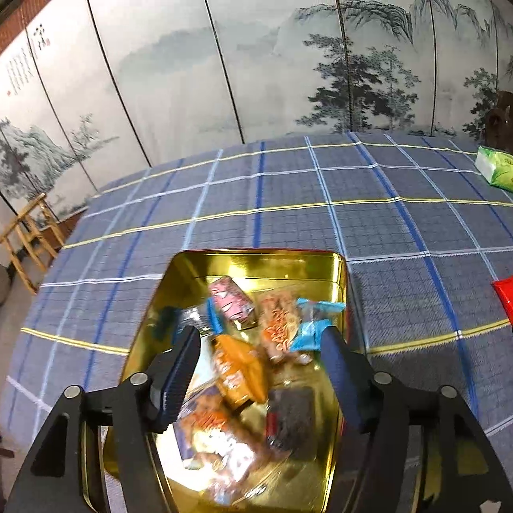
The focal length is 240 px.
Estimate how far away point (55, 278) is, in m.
0.365
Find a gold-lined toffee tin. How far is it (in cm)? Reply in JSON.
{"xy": [262, 262], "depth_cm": 24.1}
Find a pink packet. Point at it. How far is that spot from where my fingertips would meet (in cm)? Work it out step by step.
Where the fingertips would meet: pixel (260, 331), depth ~ 13.1 cm
Pink packet: pixel (231, 302), depth ~ 21.9 cm
Forward = object depth - fingertip depth = 21.9 - 13.1 = 8.8 cm
Right of the fingertips ~ -2.7 cm
Down from the fingertips ~ -0.4 cm
Straight-line distance = sqrt(forward**2 + right**2 + down**2) = sqrt(8.8**2 + (-2.7)**2 + (-0.4)**2) = 9.2 cm
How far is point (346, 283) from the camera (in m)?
0.189
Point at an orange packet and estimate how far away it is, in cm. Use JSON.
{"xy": [240, 369], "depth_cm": 16.7}
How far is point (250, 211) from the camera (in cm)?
35.4
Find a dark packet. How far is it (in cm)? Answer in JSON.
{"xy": [289, 418], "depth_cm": 15.0}
